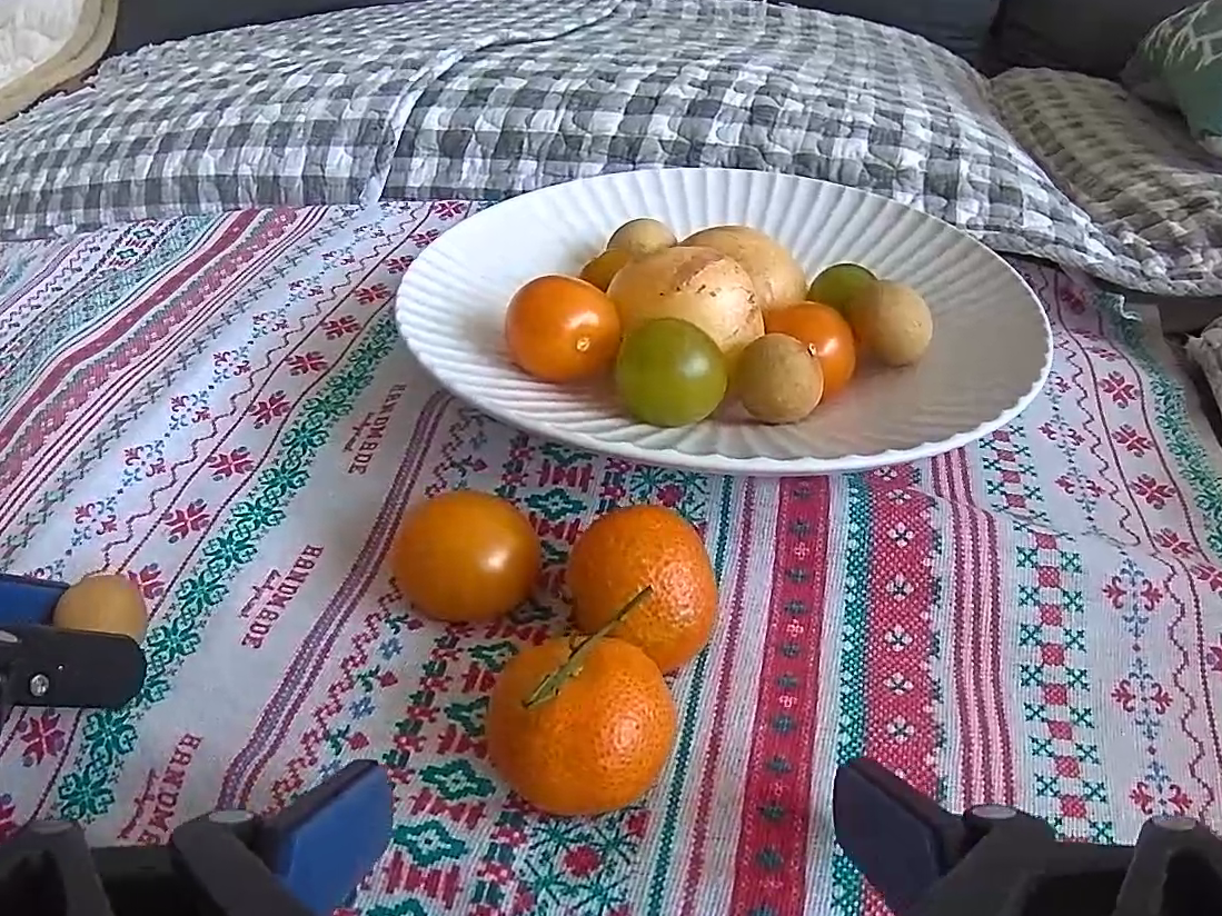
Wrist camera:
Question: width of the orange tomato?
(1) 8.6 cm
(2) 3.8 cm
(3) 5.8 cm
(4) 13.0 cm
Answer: (2)

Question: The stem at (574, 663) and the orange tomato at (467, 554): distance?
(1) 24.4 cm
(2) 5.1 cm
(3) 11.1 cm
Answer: (2)

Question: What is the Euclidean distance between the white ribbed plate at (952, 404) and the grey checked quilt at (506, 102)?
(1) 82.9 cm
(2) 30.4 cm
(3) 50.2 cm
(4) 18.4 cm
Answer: (2)

